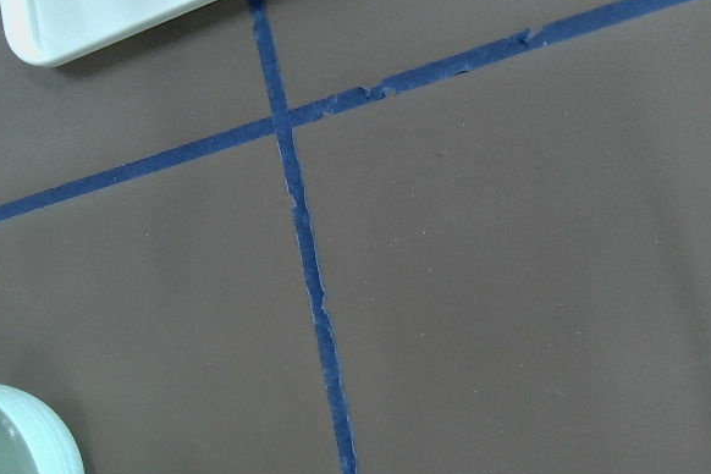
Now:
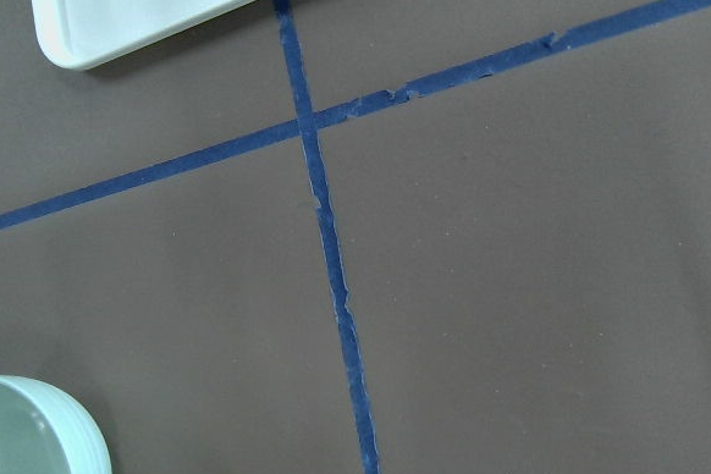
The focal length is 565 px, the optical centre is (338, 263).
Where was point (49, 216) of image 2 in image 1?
[19, 218]
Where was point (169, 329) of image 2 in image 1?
[143, 332]
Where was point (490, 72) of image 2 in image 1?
[466, 69]
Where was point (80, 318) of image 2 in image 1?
[51, 321]
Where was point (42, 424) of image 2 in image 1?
[12, 432]
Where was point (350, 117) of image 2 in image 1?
[325, 115]
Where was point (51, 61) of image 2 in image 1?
[20, 58]
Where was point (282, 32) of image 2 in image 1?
[256, 28]
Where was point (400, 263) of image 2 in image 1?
[376, 263]
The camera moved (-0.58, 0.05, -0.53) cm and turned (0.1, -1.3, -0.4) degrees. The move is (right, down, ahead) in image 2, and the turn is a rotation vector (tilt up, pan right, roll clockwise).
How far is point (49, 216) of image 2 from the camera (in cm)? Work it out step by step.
Match in image 1: (19, 218)
Lens distortion: small
Without the rotation = (19, 218) rotated by (-0.1, 1.3, 0.4) degrees = (36, 217)
Shift in x = 36 - 49 = -13 px
Pixels from centre = 36 - 338 = -302 px
Depth = (focal length * move right - pixels from centre * move ahead) / shift = (565 * (-0.58) - (-302) * (-0.53)) / (-13) = (-327.7 - 160.06) / (-13) = -487.76 / (-13) = 37.5 cm
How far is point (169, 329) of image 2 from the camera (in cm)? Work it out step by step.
Match in image 1: (143, 332)
Lens distortion: small
Without the rotation = (143, 332) rotated by (-0.1, 1.3, 0.4) degrees = (157, 331)
Shift in x = 157 - 169 = -12 px
Pixels from centre = 157 - 338 = -181 px
Depth = (focal length * move right - pixels from centre * move ahead) / shift = (565 * (-0.58) - (-181) * (-0.53)) / (-12) = (-327.7 - 95.93) / (-12) = -423.63 / (-12) = 35.3 cm
